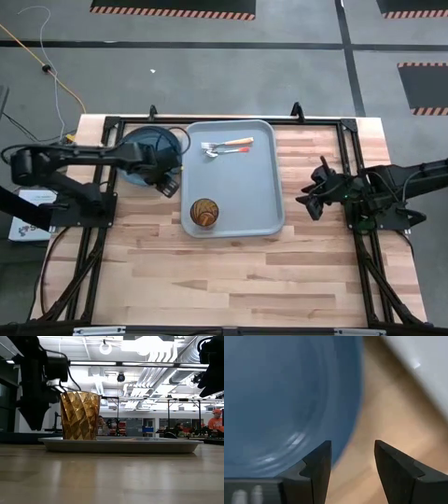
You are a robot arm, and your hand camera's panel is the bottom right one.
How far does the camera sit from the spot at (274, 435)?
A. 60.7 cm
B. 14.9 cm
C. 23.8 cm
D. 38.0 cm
B
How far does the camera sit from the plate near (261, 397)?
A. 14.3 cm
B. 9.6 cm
A
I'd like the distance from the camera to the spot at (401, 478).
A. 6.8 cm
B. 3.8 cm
A
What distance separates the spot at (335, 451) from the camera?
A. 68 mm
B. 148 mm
B
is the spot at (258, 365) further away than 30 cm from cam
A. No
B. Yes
A
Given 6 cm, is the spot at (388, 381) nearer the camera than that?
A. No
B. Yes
A
